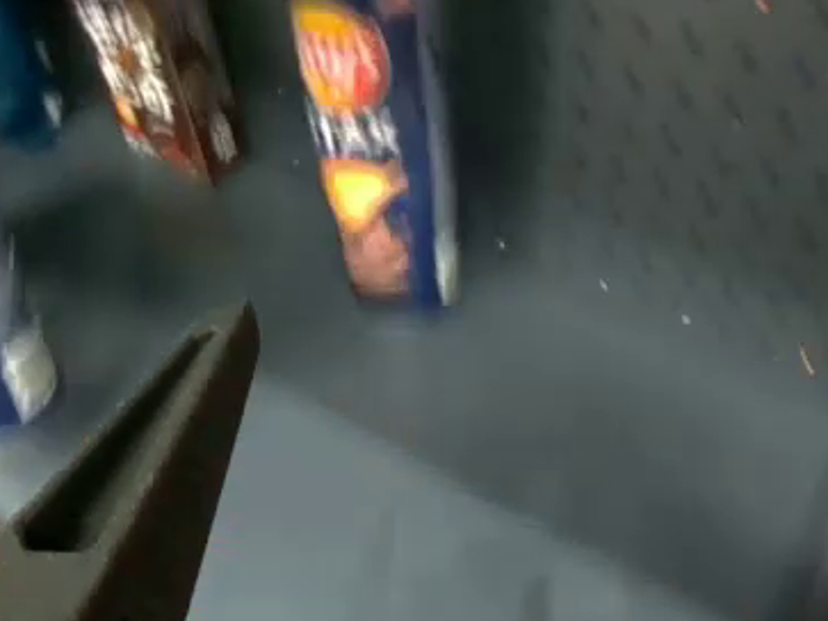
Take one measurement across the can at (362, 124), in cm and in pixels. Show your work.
Real size ≈ 6.5 cm
Edges: (310, 128), (444, 120)
Apparent size = √((444 - 310)² + (128 - 120)²) = 134 px
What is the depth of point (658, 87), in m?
0.361
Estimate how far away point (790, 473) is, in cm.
37.9
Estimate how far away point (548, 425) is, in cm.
39.7
